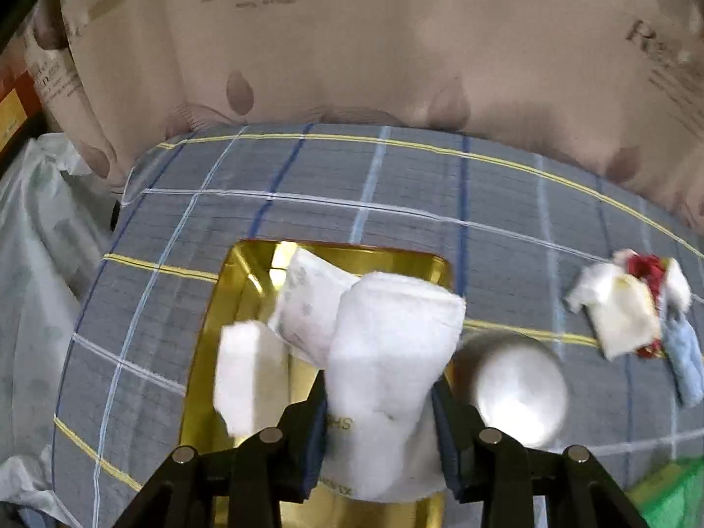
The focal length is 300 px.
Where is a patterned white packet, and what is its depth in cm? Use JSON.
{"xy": [306, 307], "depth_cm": 20.5}
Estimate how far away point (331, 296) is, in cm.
20.6
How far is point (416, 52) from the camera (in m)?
0.251
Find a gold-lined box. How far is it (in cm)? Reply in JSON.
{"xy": [248, 277], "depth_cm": 24.3}
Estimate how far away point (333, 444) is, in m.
0.093
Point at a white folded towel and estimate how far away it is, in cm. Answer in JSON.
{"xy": [390, 366], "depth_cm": 9.4}
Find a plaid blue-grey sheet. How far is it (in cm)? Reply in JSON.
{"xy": [336, 195], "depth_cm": 30.2}
